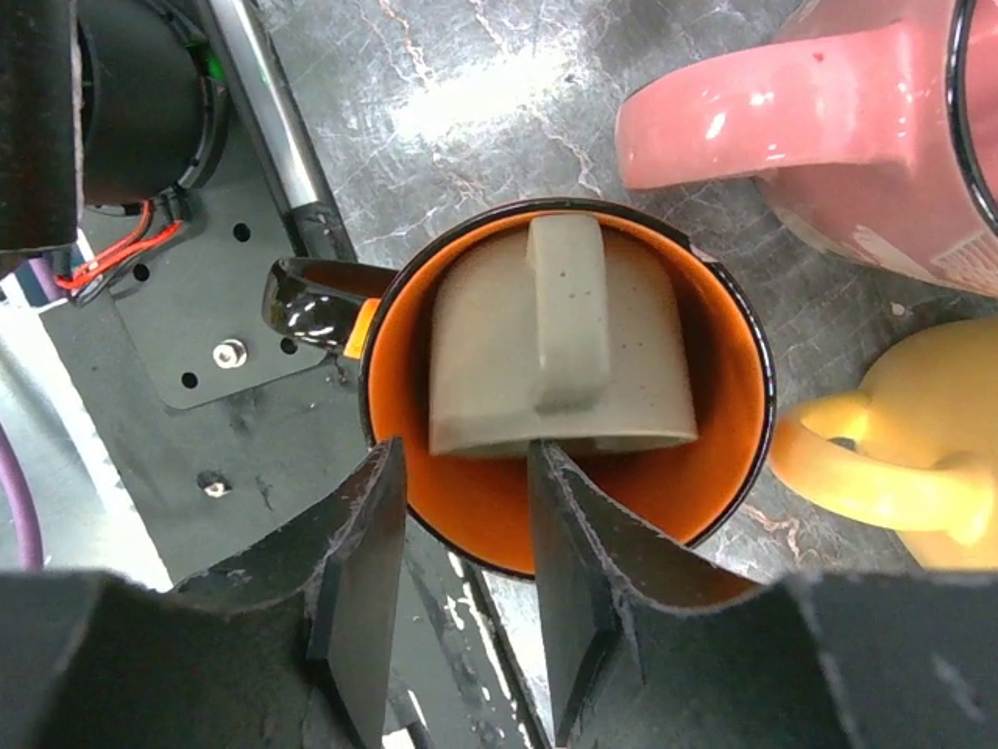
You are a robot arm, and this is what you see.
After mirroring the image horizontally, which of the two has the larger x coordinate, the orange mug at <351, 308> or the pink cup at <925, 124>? The orange mug
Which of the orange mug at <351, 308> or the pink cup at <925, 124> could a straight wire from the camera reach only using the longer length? The orange mug
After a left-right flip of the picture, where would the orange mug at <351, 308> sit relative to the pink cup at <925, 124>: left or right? Right
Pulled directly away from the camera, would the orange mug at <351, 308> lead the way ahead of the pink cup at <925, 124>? Yes
